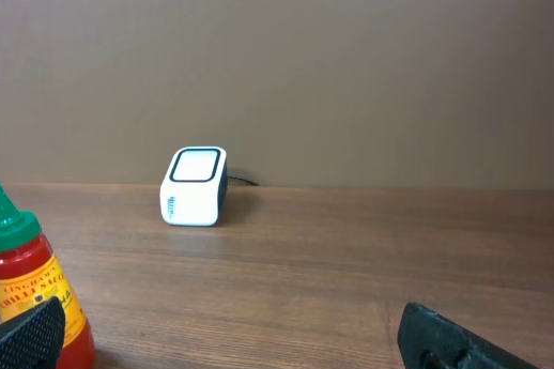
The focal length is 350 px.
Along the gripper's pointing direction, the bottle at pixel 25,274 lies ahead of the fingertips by 12 cm.
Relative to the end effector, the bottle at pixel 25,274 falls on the left.
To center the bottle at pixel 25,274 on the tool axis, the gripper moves 15 cm left and 8 cm down.
